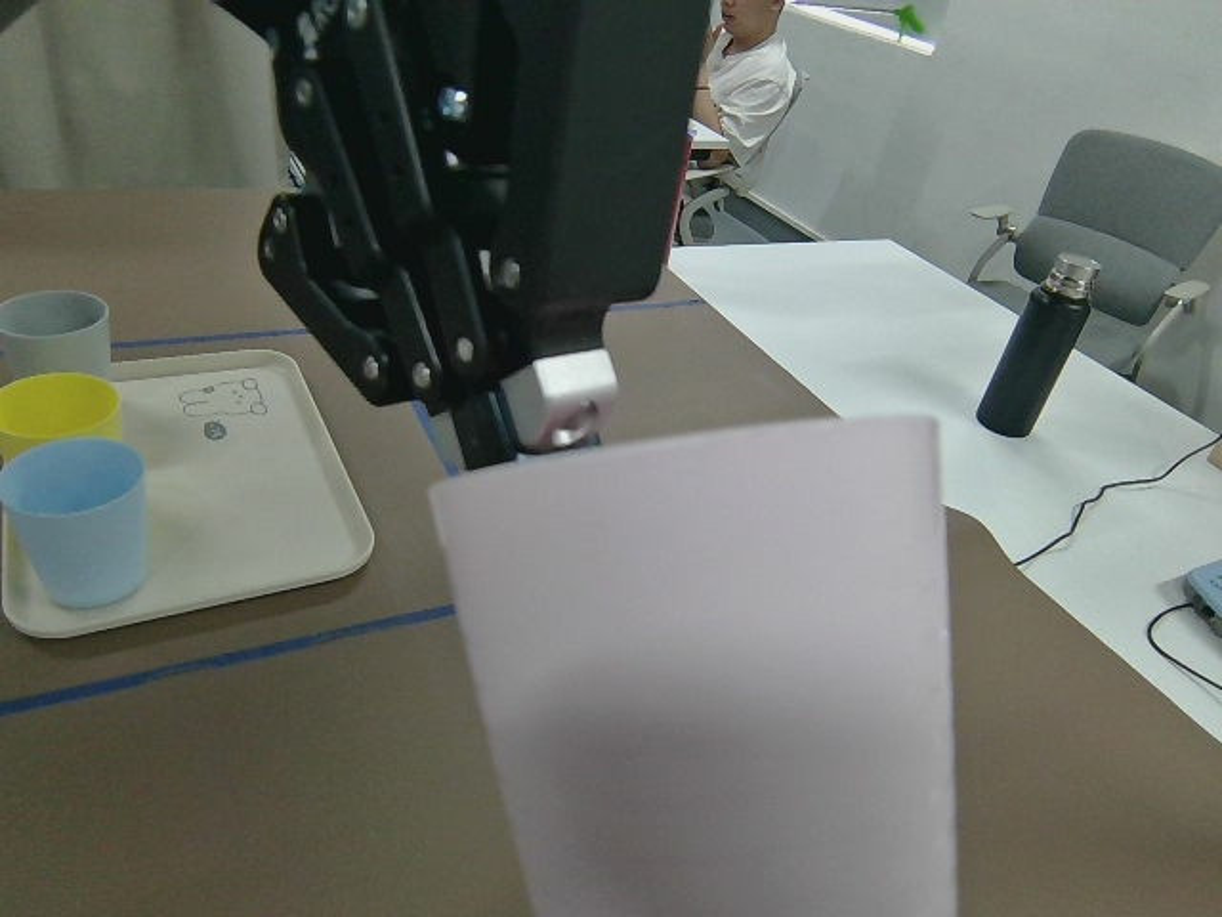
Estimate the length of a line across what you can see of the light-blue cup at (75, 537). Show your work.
Real span: about 10.2 cm
Endpoints: (70, 441), (79, 609)
Apparent span = sqrt((79 - 70)^2 + (609 - 441)^2) = 168 px
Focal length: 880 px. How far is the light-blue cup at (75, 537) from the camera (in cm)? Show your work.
Distance = focal length * real span / apparent span = 880 * 10.2 / 168 = 53.4 cm
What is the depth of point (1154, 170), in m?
2.250
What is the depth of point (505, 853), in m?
0.455
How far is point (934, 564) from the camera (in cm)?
14.6
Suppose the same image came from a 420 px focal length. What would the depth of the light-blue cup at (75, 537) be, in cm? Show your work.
Distance = focal length * real span / apparent span = 420 * 10.2 / 168 = 25.5 cm
